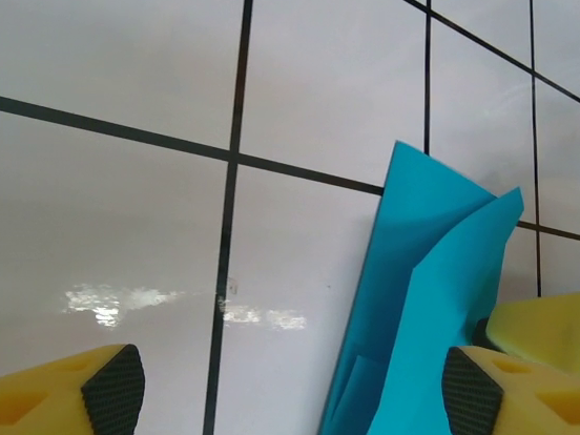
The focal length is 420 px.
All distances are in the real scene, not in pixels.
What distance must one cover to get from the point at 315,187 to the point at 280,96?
38 millimetres

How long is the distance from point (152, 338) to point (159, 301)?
1.1 cm

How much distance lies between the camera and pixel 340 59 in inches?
6.94

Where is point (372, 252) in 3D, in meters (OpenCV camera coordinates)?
(0.035, 0.015, 0.175)

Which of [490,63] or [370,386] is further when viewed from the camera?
[490,63]

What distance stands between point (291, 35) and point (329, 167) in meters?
0.054

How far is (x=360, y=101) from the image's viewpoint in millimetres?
180

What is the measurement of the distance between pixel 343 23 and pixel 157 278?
132mm

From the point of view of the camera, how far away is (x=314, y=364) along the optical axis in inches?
6.11

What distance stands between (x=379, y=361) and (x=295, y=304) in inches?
1.84

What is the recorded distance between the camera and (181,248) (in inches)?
5.21

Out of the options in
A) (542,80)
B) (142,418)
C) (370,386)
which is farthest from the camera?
(542,80)

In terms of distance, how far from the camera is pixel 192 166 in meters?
0.137

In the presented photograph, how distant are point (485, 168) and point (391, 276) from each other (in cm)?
9.5

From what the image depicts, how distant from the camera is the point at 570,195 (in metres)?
0.275

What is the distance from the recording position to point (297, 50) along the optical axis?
16.4cm

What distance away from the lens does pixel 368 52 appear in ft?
0.608

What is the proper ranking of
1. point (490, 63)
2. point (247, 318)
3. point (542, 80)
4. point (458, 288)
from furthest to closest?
point (542, 80) > point (490, 63) > point (458, 288) > point (247, 318)

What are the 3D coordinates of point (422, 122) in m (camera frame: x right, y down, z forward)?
(0.064, -0.046, 0.201)

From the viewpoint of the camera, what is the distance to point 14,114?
11.1cm

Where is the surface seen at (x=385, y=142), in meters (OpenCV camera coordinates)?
(0.042, -0.034, 0.186)

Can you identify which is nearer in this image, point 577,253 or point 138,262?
point 138,262

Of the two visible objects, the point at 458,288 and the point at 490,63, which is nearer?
the point at 458,288
